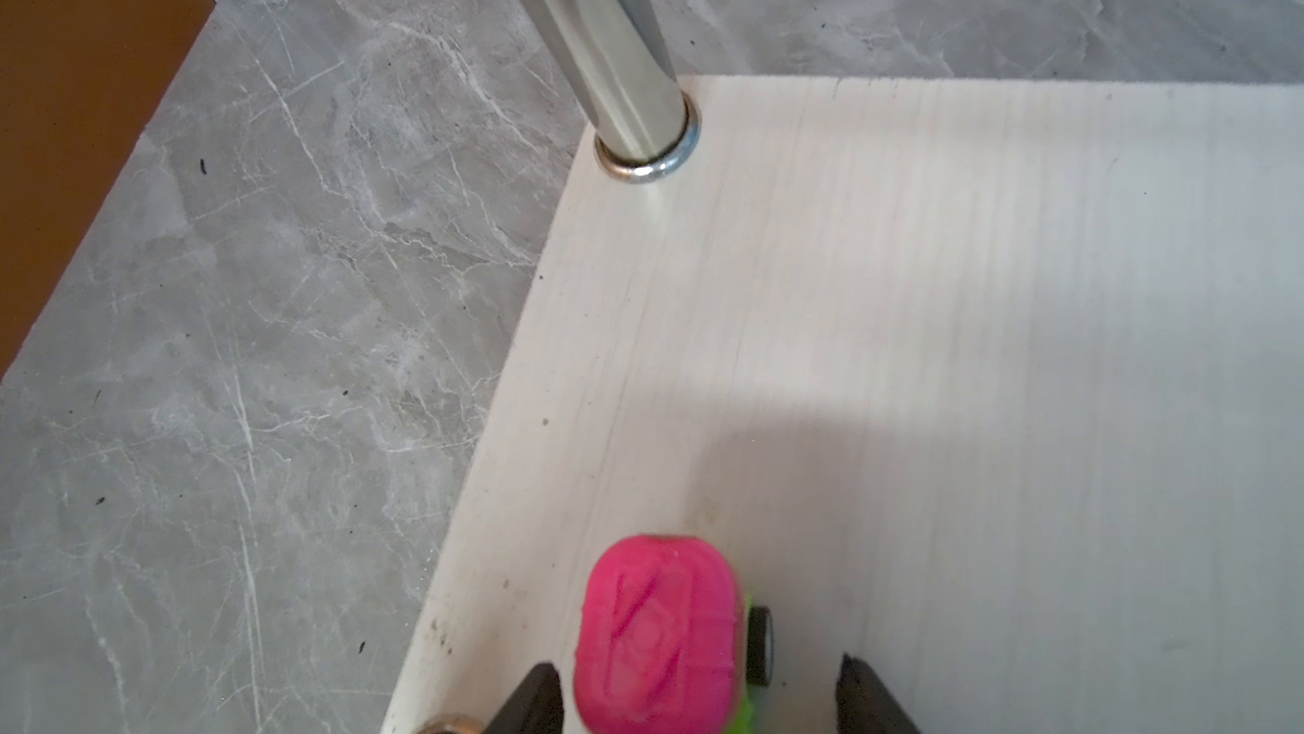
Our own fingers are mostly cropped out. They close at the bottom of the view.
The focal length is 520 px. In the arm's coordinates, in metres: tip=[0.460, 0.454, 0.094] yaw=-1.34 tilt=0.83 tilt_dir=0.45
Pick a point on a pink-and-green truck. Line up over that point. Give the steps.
Pink-and-green truck: pixel (655, 659)
Spot straight below the gripper: (702, 692)
Offset right in the picture ≈ -0.001 m
Offset up in the picture ≈ 0.008 m
Picture right, in the arm's axes = (cos(yaw), sin(yaw)) = (cos(-1.34), sin(-1.34)) = (0.229, -0.973)
Picture up, in the arm's axes = (-sin(yaw), cos(yaw)) = (0.973, 0.229)
Move = offset right * picture right + offset up * picture up = -0.001 * (0.229, -0.973) + 0.008 * (0.973, 0.229) = (0.008, 0.003) m
New position = tip + move = (0.460, 0.454) + (0.008, 0.003) = (0.468, 0.457) m
Distance to move = sqrt(0.008^2 + 0.003^2) = 0.009 m
Lined up before the move (within 0.02 m)? 0.009 < 0.02, so yes
